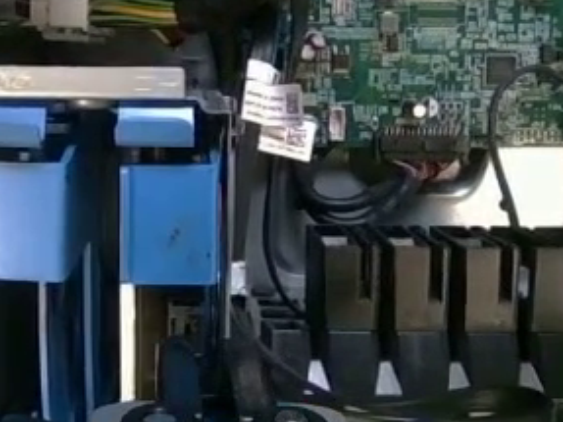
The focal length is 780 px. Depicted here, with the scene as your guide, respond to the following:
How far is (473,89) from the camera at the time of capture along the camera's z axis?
0.309 metres

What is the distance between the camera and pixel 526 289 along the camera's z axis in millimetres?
248

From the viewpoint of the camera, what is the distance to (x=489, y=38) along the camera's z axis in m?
0.306

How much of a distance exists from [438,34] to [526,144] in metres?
0.055

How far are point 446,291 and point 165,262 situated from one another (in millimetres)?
107

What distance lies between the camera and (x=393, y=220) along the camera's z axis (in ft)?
1.070

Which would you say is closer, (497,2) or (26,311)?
(26,311)

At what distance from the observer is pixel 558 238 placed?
258 millimetres

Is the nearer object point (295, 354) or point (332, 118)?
point (295, 354)

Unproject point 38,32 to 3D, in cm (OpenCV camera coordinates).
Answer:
(-6.9, -5.1, 20.9)

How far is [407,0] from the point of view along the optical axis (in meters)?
0.300

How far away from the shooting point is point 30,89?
0.158m

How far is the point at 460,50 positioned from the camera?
1.003ft

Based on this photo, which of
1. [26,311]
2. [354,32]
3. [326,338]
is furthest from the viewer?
[354,32]

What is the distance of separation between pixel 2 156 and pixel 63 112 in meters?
0.017

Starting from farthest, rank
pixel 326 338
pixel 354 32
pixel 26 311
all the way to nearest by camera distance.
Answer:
1. pixel 354 32
2. pixel 326 338
3. pixel 26 311

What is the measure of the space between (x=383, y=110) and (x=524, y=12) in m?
0.064

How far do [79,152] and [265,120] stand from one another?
0.081 metres

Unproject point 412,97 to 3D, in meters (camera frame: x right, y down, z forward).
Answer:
(0.050, -0.044, 0.307)

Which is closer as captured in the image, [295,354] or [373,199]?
[295,354]

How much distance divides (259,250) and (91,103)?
160mm

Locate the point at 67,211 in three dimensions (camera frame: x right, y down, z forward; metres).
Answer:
(-0.047, 0.000, 0.166)

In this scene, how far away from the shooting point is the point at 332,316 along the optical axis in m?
0.242
